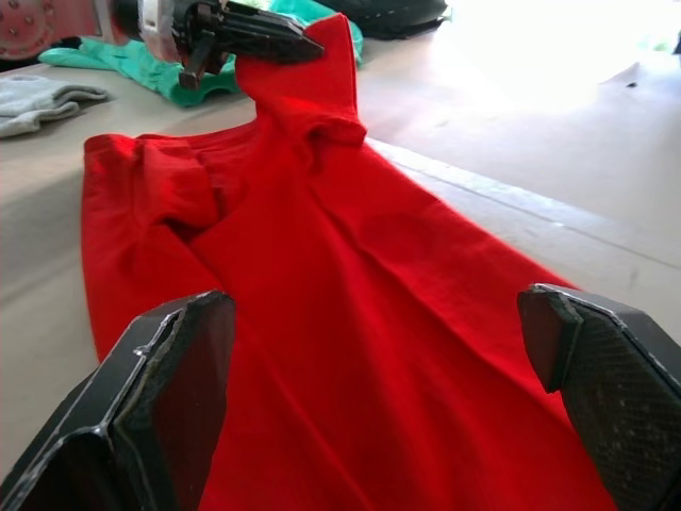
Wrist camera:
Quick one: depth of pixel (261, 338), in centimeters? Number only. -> 18.1
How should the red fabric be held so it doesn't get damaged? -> Grip it gently by an edge and lift it slowly, without yanking or snagging it.
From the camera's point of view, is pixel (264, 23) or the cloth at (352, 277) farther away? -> pixel (264, 23)
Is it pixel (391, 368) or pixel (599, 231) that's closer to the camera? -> pixel (391, 368)
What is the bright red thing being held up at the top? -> It's a piece of red fabric, possibly a garment.
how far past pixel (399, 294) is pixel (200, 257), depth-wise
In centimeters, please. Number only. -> 3.1
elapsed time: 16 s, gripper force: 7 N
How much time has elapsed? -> 16 s
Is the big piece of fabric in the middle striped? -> No, it's plain red.
